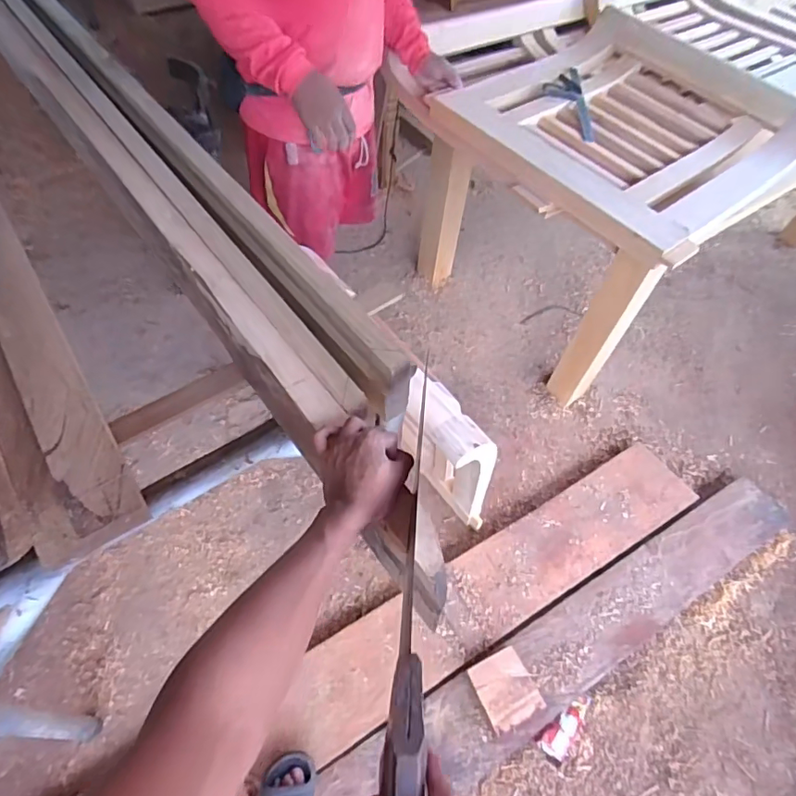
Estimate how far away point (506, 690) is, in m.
1.165
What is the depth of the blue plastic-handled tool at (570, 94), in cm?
128.8
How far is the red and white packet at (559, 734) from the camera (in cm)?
122.2
